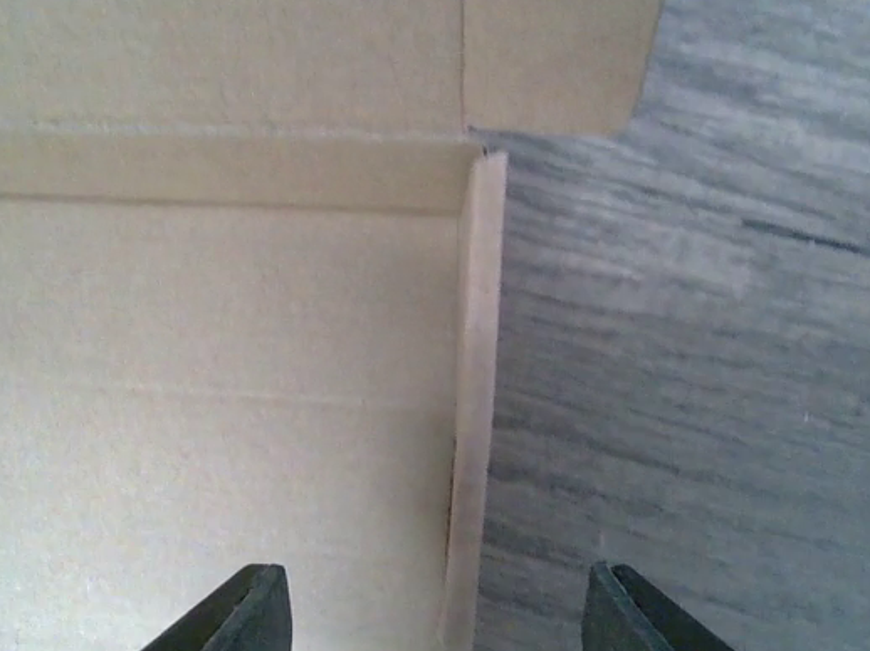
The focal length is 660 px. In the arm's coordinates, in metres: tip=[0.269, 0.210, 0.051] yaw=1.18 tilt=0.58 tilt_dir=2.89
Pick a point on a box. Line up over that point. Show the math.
Box: at (200, 200)
Going straight down, the gripper lands at: (447, 576)
Gap right in the image: about -0.057 m
Gap up in the image: about 0.077 m
Image right, in the arm's axes = (cos(yaw), sin(yaw)) = (cos(1.18), sin(1.18)) = (0.381, 0.925)
Image up, in the arm's axes = (-sin(yaw), cos(yaw)) = (-0.925, 0.381)
Move = gap right * image right + gap up * image up = -0.057 * (0.381, 0.925) + 0.077 * (-0.925, 0.381) = (-0.093, -0.023) m
New position = tip + move = (0.269, 0.210) + (-0.093, -0.023) = (0.176, 0.187) m
Distance to move = sqrt((-0.093)^2 + (-0.023)^2) = 0.096 m
Lined up before the move (within 0.02 m)? 0.096 >= 0.02, so no
